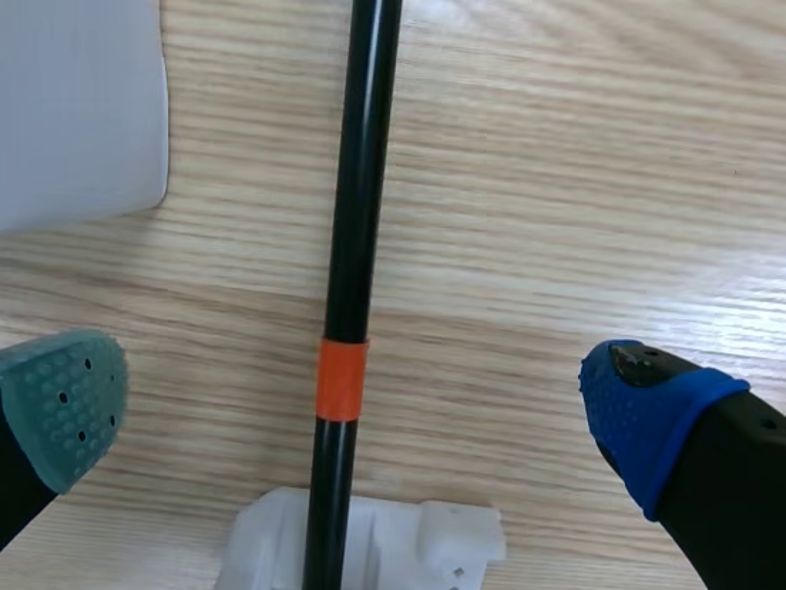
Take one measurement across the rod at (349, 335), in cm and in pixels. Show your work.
True size: about 1.1 cm
Edge pixels: (323, 333), (366, 337)
Size in the image = sqrt((366 - 323)^2 + (337 - 333)^2) = 43 px
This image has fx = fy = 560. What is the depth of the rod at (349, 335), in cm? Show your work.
Distance from the camera = focal length * true size / size in the image = 560 * 1.1 / 43 = 14.3 cm
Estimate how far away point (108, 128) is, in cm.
11.7
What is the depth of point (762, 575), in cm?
7.2
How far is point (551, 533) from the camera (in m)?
0.20
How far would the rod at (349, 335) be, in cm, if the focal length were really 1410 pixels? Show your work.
Distance from the camera = focal length * true size / size in the image = 1410 * 1.1 / 43 = 36.1 cm
